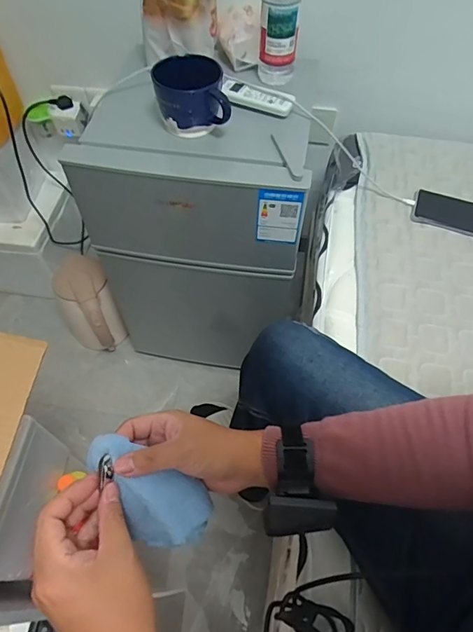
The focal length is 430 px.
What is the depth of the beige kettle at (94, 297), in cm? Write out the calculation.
Edges: (69, 255), (106, 351)
True span ≈ 26.1 cm
Span in pixels = √((106 - 69)² + (351 - 255)²) = 103 px
Depth = focal length × true span / span in pixels = 430 × 26.1 / 103 = 109.0 cm
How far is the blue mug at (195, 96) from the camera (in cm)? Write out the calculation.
Edges: (179, 55), (198, 137)
True span ≈ 12.7 cm
Span in pixels = √((198 - 179)² + (137 - 55)²) = 84 px
Depth = focal length × true span / span in pixels = 430 × 12.7 / 84 = 65.0 cm
